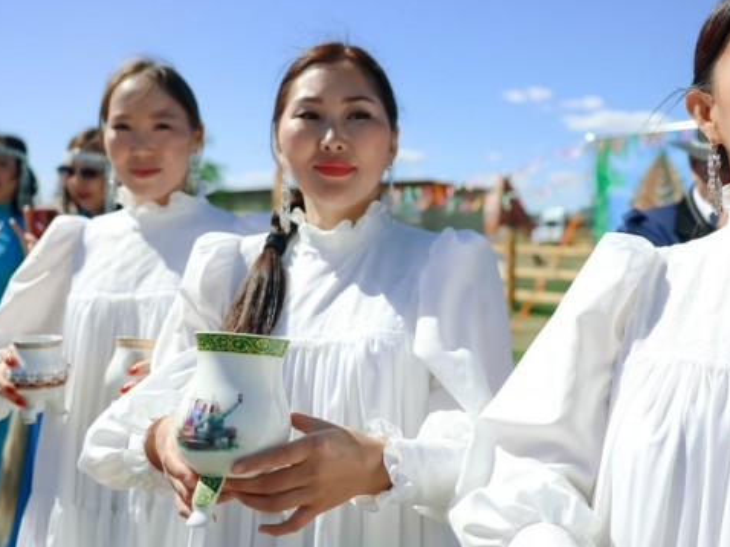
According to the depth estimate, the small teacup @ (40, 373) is 202 cm from the camera.
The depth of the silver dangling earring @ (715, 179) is 150 cm.
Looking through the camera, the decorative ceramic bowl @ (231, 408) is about 138 cm away.
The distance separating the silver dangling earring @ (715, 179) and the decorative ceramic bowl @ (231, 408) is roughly 66 cm.
